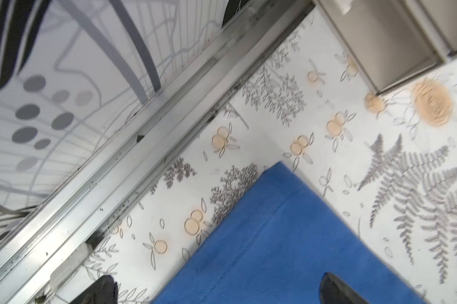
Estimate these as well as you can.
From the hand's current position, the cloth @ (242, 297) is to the right.
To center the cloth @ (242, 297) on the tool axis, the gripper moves 0.020 meters to the right and 0.055 meters down.
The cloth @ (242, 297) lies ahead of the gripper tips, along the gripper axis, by 0.028 meters.
